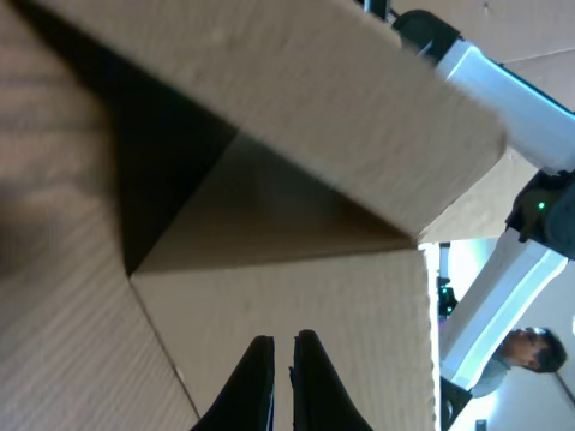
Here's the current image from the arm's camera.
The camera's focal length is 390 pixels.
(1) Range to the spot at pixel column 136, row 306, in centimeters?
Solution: It's 14.0 cm away.
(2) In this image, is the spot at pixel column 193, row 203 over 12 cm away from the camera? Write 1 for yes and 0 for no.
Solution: 1
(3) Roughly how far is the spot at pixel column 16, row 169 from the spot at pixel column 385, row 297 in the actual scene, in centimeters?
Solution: Looks like 10.8 cm.
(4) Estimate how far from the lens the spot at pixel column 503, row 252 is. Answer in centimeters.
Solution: It's 47.2 cm away.
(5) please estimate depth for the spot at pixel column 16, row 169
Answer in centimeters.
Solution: Roughly 9.8 cm.
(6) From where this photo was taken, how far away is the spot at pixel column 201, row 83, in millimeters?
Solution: Roughly 99 mm.
